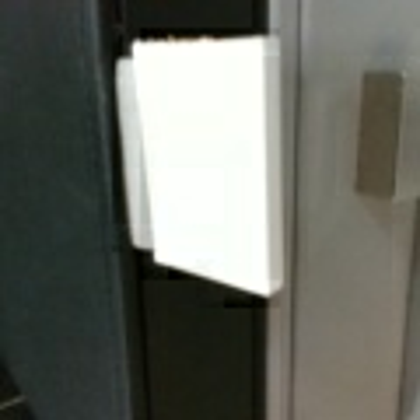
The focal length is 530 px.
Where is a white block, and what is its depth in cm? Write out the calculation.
Location: (204, 103)
Edge pixels: (206, 40), (211, 278)
Size in the image = √((211 - 206)² + (278 - 40)²) = 238 px
True size ≈ 4.3 cm
Distance = focal length · true size / size in the image = 530 · 4.3 / 238 = 9.6 cm
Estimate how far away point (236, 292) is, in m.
0.144
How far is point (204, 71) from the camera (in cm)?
9.0
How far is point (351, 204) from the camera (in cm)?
16.1
